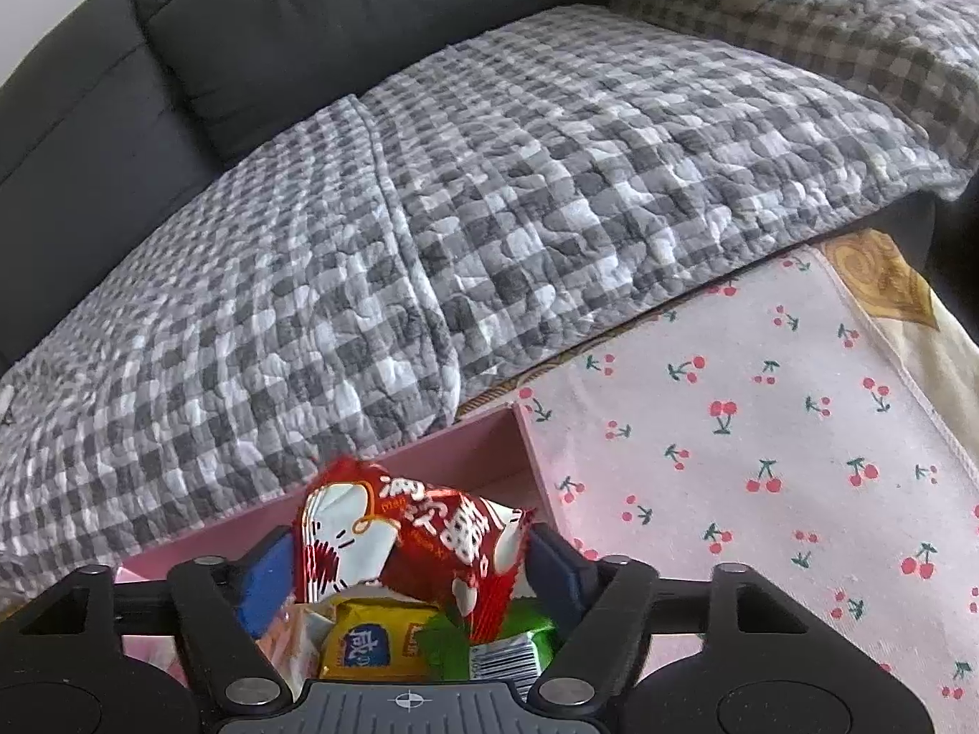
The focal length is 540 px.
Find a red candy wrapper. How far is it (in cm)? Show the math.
Position in the image: (440, 545)
Endpoints: (297, 522), (516, 576)
Size in pixels = √((516 - 297)² + (576 - 522)²) = 226 px
Physical size ≈ 5.5 cm
Distance = focal length × physical size / size in pixels = 540 × 5.5 / 226 = 13.1 cm
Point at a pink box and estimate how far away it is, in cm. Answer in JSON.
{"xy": [483, 455], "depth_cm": 21.7}
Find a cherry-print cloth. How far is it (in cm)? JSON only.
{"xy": [754, 426], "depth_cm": 18.8}
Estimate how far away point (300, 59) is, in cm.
53.1
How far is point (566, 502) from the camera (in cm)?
21.8
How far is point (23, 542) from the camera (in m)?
0.347
